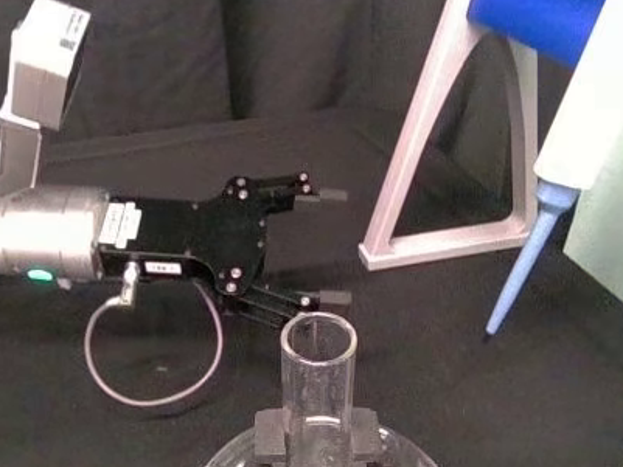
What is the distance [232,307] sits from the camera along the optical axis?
35.5 cm

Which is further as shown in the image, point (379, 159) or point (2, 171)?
point (379, 159)

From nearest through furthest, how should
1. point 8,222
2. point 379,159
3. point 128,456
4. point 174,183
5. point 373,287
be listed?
point 8,222 → point 128,456 → point 373,287 → point 174,183 → point 379,159

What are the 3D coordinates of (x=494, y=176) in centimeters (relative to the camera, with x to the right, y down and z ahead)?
(27.0, -8.5, 92.7)

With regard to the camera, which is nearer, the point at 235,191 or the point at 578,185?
the point at 578,185

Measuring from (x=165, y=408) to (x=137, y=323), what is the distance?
0.293ft

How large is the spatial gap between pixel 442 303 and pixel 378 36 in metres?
0.43

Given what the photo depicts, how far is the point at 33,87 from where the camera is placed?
249 millimetres

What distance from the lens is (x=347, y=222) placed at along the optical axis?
594 millimetres

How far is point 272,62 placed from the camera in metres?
0.78

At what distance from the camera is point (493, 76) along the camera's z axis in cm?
82.9

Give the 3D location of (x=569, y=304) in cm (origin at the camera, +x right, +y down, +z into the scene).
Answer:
(20.5, 5.7, 50.0)

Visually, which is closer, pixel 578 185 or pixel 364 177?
pixel 578 185

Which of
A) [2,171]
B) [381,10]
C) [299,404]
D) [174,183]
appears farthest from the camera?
[381,10]

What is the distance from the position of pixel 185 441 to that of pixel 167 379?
54 millimetres

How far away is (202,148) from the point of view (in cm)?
73.8

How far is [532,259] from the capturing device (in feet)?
1.12

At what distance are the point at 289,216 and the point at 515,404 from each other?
0.912 ft

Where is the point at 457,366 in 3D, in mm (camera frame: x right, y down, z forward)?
(103, 95, 443)

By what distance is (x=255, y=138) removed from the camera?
2.492 feet

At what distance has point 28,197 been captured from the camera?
13.45 inches

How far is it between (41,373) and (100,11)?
1.441 feet

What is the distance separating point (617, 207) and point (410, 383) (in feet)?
1.95
